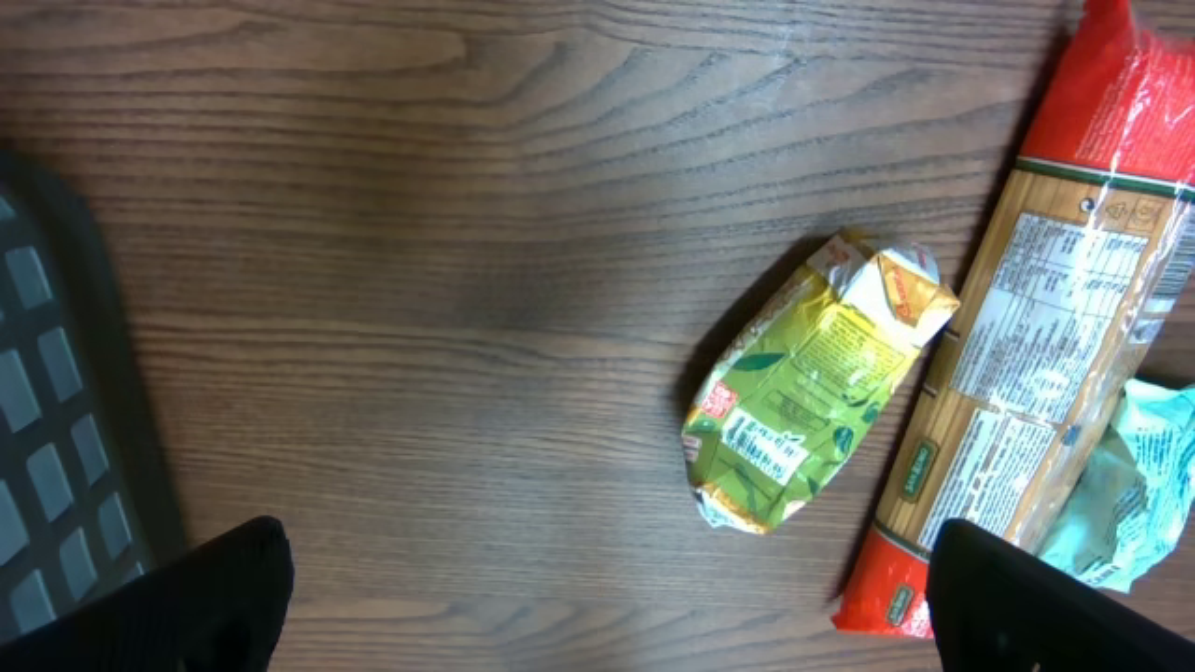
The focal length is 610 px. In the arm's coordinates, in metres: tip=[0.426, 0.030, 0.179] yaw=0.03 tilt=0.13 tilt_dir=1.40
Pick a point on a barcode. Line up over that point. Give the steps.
Barcode: pixel (773, 450)
Spot straight below the gripper: (589, 276)
Gap right in the picture: about 0.080 m
Gap up in the picture: about -0.068 m
Picture right, in the arm's axes = (cos(yaw), sin(yaw)) = (cos(0.03), sin(0.03)) = (1.000, 0.030)
Picture up, in the arm's axes = (-sin(yaw), cos(yaw)) = (-0.030, 1.000)
Move = gap right * picture right + gap up * picture up = 0.080 * (1.000, 0.030) + (-0.068) * (-0.030, 1.000) = (0.082, -0.066) m
Target = tip + move = (0.426, 0.030) + (0.082, -0.066) = (0.508, -0.036) m
Distance to move = sqrt(0.082^2 + (-0.066)^2) = 0.105 m
Lined up already (within 0.02 m)? 0.105 >= 0.02, so no
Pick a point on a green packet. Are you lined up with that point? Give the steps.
Green packet: pixel (807, 374)
Spot straight below the gripper: (589, 276)
Gap right in the picture: about 0.087 m
Gap up in the picture: about -0.029 m
Picture right, in the arm's axes = (cos(yaw), sin(yaw)) = (cos(0.03), sin(0.03)) = (1.000, 0.030)
Picture up, in the arm's axes = (-sin(yaw), cos(yaw)) = (-0.030, 1.000)
Move = gap right * picture right + gap up * picture up = 0.087 * (1.000, 0.030) + (-0.029) * (-0.030, 1.000) = (0.088, -0.026) m
Target = tip + move = (0.426, 0.030) + (0.088, -0.026) = (0.514, 0.004) m
Distance to move = sqrt(0.088^2 + (-0.026)^2) = 0.092 m
Lined up (within 0.02 m)? 0.092 >= 0.02, so no
